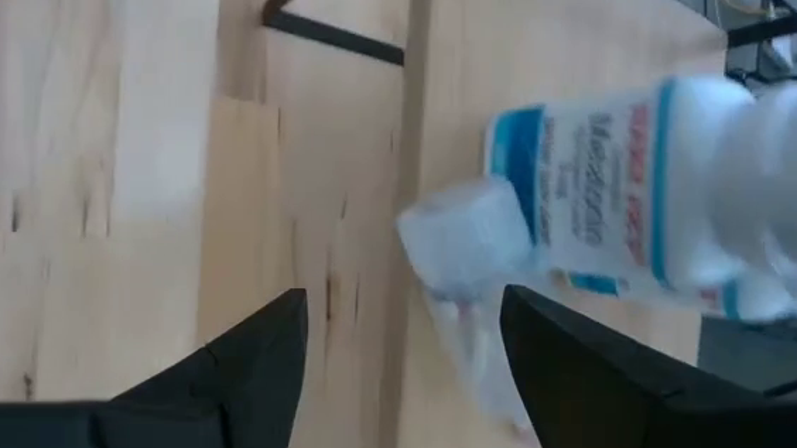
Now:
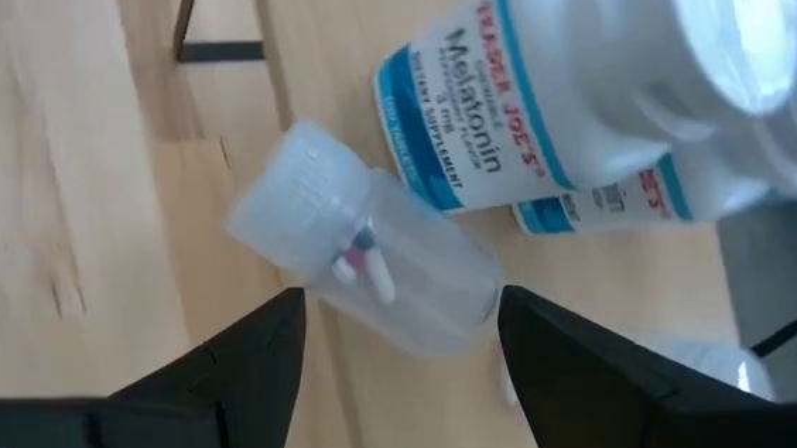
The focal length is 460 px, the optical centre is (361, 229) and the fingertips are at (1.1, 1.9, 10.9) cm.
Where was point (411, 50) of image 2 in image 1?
[545, 114]
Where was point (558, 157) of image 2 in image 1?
[665, 253]
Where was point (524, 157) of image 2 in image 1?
[629, 240]
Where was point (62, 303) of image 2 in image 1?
[89, 219]
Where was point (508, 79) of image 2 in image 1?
[643, 174]
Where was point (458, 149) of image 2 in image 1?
[562, 213]
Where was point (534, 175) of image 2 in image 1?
[632, 259]
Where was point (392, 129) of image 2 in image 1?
[494, 172]
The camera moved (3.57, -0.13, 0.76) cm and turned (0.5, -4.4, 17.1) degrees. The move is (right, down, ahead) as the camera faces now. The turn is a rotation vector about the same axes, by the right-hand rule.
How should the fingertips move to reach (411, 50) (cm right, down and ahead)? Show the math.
Match in image 1: (545, 114)
Lens distortion: small
With the camera's turn undone = (545, 114) rotated by (-0.5, 4.4, -17.1) degrees = (543, 59)
Parallax in x = 543 - 411 = 132 px
Pixels from centre = 543 - 361 = 182 px
Depth = (focal length · move right - pixels from centre · move ahead) / parallax = (460 · 3.57 - 182 · 0.76) / 132 = (1642.2 - 138.32) / 132 = 1503.88 / 132 = 11.4 cm
Right of the camera = (x - centre x) · depth / focal length = (411 - 361) · 11.4 / 460 = 1.2 cm
Down from the camera = (y - centre y) · depth / focal length = (50 - 229) · 11.4 / 460 = -4.4 cm
From the fingertips = (right, down, depth) - fingertips = (1.2, -4.4, 11.4) - (1.1, 1.9, 10.9) = (0.1, -6.3, 0.5) cm
Between the fingers? no
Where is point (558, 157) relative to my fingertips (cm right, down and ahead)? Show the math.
Match in image 1: (665, 253)
Lens distortion: small
With the camera's turn undone = (665, 253) rotated by (-0.5, 4.4, -17.1) degrees = (712, 157)
Parallax in x = 712 - 558 = 154 px
Pixels from centre = 712 - 361 = 351 px
Depth = (focal length · move right - pixels from centre · move ahead) / parallax = (460 · 3.57 - 351 · 0.76) / 154 = (1642.2 - 266.76) / 154 = 1375.44 / 154 = 8.9 cm
Right of the camera = (x - centre x) · depth / focal length = (558 - 361) · 8.9 / 460 = 3.8 cm
Down from the camera = (y - centre y) · depth / focal length = (157 - 229) · 8.9 / 460 = -1.4 cm
From the fingertips = (right, down, depth) - fingertips = (3.8, -1.4, 8.9) - (1.1, 1.9, 10.9) = (2.7, -3.3, -2.0) cm
Between the fingers? no
